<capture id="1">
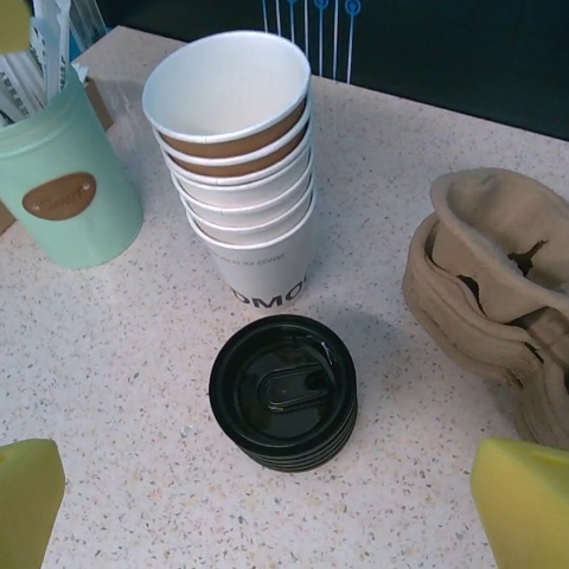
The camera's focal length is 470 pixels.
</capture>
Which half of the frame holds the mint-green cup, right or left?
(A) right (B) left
B
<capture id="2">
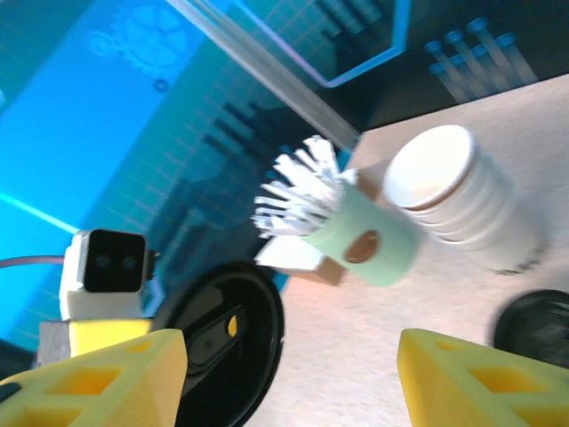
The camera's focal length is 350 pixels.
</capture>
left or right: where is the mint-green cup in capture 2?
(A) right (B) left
A
